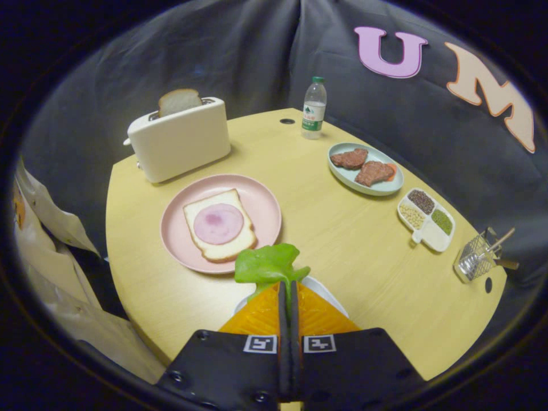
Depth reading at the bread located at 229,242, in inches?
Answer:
10.0 in.
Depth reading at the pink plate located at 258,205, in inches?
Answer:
12.6 in.
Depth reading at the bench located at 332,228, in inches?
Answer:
12.3 in.
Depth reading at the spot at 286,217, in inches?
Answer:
12.9 in.
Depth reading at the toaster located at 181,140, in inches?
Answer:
12.7 in.
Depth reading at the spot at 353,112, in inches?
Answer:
23.0 in.
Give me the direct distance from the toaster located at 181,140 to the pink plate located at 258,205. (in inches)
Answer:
8.7 in.
